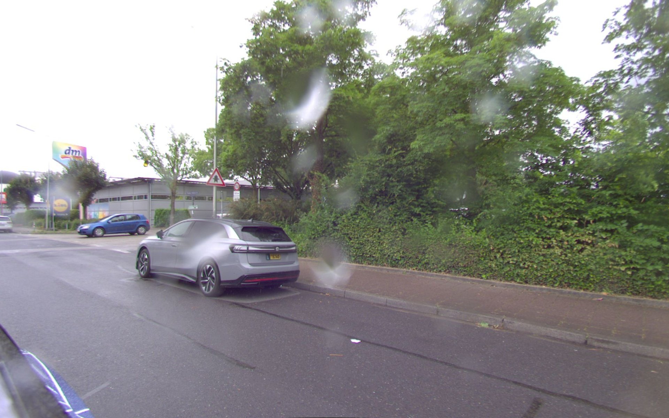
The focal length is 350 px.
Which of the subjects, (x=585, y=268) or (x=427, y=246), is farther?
(x=427, y=246)

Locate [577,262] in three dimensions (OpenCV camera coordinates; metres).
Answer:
(4.62, 0.99, 6.47)

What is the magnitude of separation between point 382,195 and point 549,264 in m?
4.37

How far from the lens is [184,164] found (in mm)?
30182

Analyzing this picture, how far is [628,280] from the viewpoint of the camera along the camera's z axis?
19.7 ft

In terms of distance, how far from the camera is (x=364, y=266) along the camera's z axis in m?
9.51

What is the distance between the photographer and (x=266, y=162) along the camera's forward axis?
60.8ft

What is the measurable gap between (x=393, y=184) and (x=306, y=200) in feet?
41.0

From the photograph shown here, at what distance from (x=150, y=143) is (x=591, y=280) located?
105 ft

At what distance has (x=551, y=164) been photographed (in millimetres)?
7869

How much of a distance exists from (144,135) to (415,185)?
2829cm

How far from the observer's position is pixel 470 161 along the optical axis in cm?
1014

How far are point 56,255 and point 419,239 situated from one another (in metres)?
14.3

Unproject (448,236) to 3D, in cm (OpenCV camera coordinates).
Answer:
(280, 65, 817)

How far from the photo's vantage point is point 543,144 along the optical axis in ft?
24.2

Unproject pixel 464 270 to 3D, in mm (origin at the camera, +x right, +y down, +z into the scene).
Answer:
(3058, 1368, 7848)

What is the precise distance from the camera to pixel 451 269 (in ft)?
26.7

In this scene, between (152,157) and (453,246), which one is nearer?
(453,246)

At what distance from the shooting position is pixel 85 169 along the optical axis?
107 ft

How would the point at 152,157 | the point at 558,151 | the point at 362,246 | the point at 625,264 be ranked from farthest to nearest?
the point at 152,157 → the point at 362,246 → the point at 558,151 → the point at 625,264

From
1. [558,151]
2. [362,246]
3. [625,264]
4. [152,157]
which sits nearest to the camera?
[625,264]

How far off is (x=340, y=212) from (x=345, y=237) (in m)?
0.79
